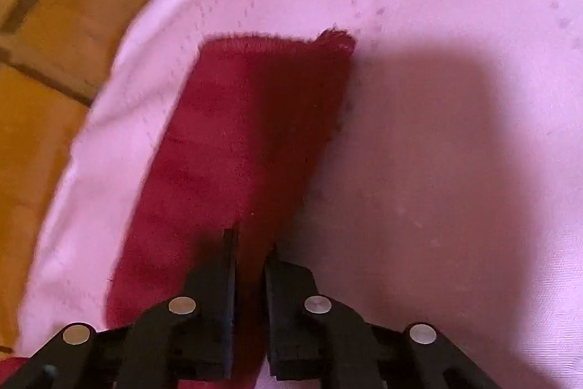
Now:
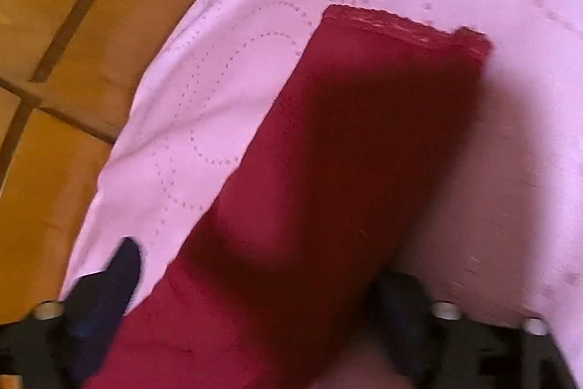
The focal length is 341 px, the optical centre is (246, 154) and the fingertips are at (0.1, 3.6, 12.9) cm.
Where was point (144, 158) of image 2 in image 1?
[132, 125]
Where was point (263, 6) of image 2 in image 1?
out of view
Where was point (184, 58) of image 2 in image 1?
[184, 6]
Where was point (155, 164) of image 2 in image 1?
[146, 132]
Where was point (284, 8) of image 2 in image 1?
out of view
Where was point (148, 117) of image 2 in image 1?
[136, 75]
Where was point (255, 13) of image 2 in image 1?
out of view
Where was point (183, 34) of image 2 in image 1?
out of view
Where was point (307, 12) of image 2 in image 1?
out of view
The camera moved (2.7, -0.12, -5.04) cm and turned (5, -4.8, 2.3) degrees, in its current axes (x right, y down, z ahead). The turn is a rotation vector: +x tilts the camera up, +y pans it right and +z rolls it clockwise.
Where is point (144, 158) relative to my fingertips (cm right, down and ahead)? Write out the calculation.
Match in image 1: (132, 125)
Lens distortion: small
Without the rotation = (132, 125) rotated by (-5, 4.8, -2.3) degrees = (163, 159)
Parallax in x = 163 - 144 = 19 px
Pixels from centre = 163 - 246 = -83 px
Depth = (focal length * move right - pixels from centre * move ahead) / parallax = (341 * 2.7 - (-83) * (-5.04)) / 19 = (920.7 - 418.32) / 19 = 502.38 / 19 = 26.4 cm
Right of the camera: about -8.2 cm
Down from the camera: about 0.3 cm
From the fingertips = (right, down, depth) - fingertips = (-8.2, 0.3, 26.4) - (0.1, 3.6, 12.9) = (-8.3, -3.3, 13.5) cm
If I closed now, would that point be between the fingertips? no
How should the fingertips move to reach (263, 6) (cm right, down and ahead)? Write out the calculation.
Match in image 1: out of view, so can't triangulate
Depth by eye: about 23.7 cm
Right of the camera: about 1.2 cm
Down from the camera: about -11.0 cm
From the fingertips = (right, down, depth) - fingertips = (1.2, -11.0, 23.7) - (0.1, 3.6, 12.9) = (1.1, -14.6, 10.8) cm
If I closed now, would that point be between the fingertips? no
